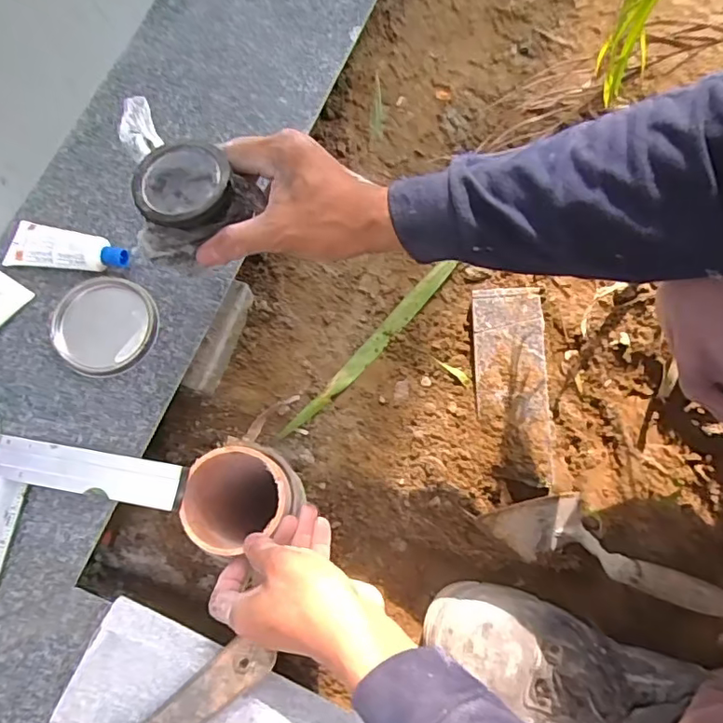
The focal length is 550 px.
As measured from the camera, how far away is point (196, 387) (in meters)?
0.531

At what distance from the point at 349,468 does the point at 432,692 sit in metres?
0.256

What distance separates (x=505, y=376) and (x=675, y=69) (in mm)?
419

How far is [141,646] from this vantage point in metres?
0.408

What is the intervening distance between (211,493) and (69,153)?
14.11 inches

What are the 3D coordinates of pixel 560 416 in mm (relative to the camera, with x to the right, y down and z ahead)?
(207, 58, 570)

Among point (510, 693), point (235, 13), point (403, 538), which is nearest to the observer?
point (510, 693)

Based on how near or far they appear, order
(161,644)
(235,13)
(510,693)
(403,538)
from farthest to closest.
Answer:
1. (235,13)
2. (403,538)
3. (510,693)
4. (161,644)

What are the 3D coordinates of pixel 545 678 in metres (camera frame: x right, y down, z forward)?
(0.152, 0.262, 0.452)

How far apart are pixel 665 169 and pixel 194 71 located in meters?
0.480

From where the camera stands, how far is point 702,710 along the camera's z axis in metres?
0.340

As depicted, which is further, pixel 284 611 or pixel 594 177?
pixel 284 611

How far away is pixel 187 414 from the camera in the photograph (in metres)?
0.554

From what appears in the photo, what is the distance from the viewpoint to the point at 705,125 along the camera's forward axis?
0.880 feet

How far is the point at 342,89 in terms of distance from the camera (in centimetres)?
68.4

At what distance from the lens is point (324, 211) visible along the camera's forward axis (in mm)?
360

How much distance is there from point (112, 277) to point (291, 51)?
304mm

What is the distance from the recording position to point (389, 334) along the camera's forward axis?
0.600 m

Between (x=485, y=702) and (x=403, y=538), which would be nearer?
(x=485, y=702)

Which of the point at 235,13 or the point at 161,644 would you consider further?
the point at 235,13

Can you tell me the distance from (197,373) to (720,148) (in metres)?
0.439

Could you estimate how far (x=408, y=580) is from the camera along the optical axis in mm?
529

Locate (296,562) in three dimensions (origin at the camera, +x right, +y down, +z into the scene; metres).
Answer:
(-0.043, 0.132, 0.361)
